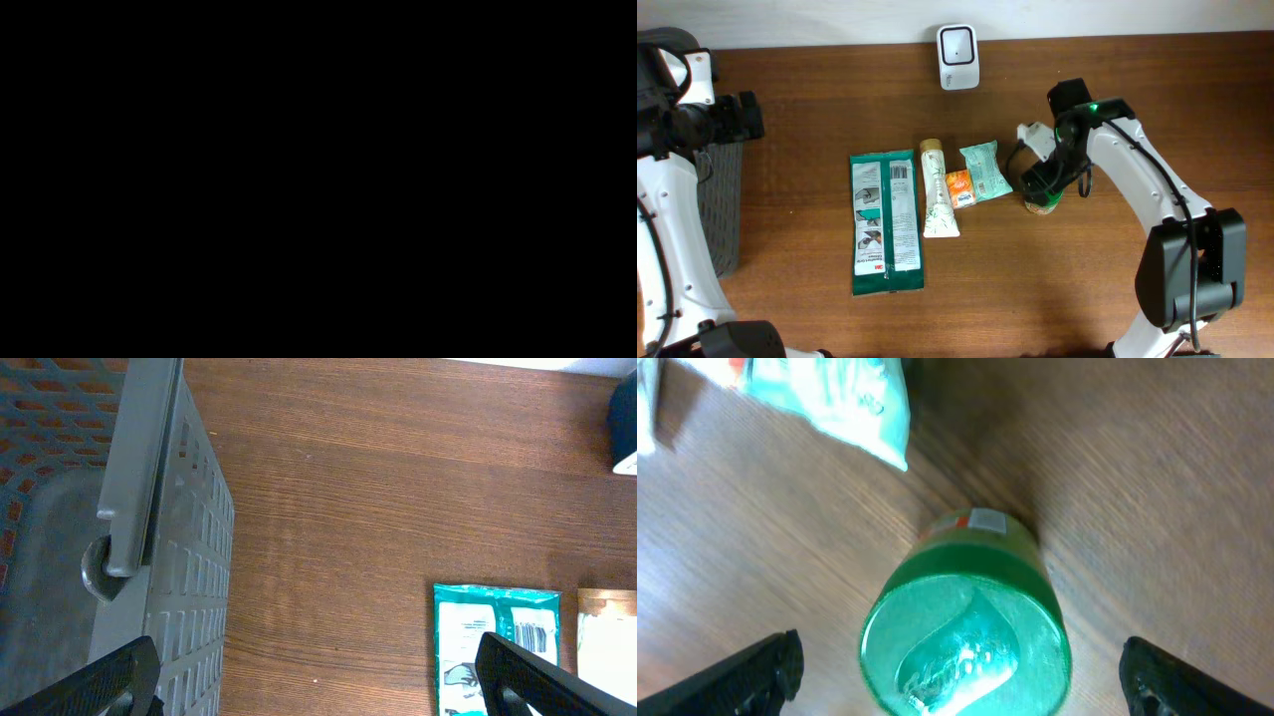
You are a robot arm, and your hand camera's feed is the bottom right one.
- closest to lens, the point at (x=1029, y=540) or the green-lidded tub at (x=966, y=641): green-lidded tub at (x=966, y=641)
- farther one between the point at (x=888, y=439) and the point at (x=1102, y=610): point at (x=1102, y=610)
- the point at (x=1048, y=661) or the point at (x=684, y=496) in front: point at (x=1048, y=661)
